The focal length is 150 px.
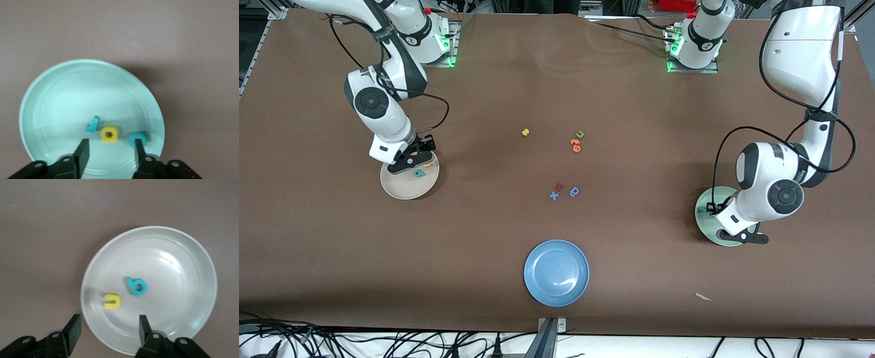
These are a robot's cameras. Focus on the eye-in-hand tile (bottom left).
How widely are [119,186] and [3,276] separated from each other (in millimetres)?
207

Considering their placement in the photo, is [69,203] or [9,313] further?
[9,313]

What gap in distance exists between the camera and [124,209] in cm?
20.2

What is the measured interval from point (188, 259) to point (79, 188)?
0.602ft

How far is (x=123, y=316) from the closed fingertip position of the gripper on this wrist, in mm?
71

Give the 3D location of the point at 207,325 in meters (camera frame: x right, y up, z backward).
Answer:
(0.153, -0.100, -0.253)

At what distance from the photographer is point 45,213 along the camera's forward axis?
0.194 m

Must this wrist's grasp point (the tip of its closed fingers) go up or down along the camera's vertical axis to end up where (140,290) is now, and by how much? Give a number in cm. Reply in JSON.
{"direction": "up", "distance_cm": 2.7}

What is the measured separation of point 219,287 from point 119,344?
19.2 centimetres

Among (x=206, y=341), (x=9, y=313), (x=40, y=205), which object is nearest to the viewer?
(x=40, y=205)

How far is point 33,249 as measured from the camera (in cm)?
20.1

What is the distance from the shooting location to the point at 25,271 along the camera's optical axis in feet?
0.678

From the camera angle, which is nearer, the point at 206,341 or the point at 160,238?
the point at 160,238

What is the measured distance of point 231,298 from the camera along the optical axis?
0.248m

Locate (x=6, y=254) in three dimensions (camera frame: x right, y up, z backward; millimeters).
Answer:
(-158, 20, -200)

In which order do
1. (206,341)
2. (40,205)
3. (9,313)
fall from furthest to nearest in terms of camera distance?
(206,341) → (9,313) → (40,205)

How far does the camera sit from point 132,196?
0.200 metres

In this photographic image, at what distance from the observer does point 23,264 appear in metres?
0.204

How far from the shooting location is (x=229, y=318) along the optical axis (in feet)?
0.837

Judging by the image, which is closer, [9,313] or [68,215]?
[68,215]

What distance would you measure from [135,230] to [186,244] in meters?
0.077

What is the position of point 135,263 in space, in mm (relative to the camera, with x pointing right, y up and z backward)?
(23, 9, -214)

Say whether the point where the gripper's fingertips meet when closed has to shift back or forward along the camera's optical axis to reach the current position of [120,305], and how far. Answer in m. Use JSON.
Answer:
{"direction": "forward", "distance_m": 0.062}

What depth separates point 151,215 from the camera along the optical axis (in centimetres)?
20.7

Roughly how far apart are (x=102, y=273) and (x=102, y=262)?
0.71 inches

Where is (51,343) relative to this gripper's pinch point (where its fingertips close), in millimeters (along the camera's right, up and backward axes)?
(-39, 6, 60)
